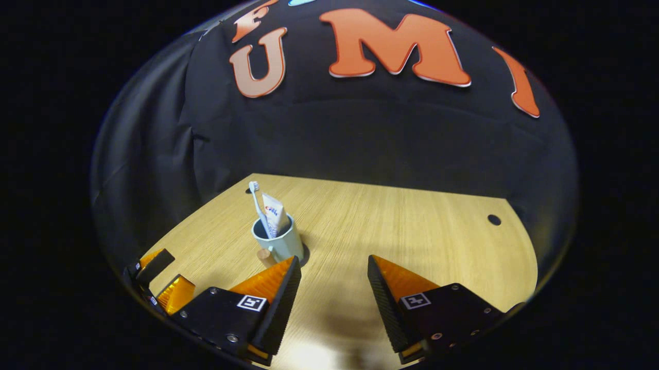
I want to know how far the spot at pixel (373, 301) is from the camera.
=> That's 22.5 cm.
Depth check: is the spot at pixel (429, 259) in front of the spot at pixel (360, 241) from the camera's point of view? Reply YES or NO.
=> YES
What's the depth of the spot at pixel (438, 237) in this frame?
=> 34.0 cm, roughly.
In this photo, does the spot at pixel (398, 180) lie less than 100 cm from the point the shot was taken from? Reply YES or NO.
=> YES
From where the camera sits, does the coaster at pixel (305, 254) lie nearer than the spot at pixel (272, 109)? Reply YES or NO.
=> YES
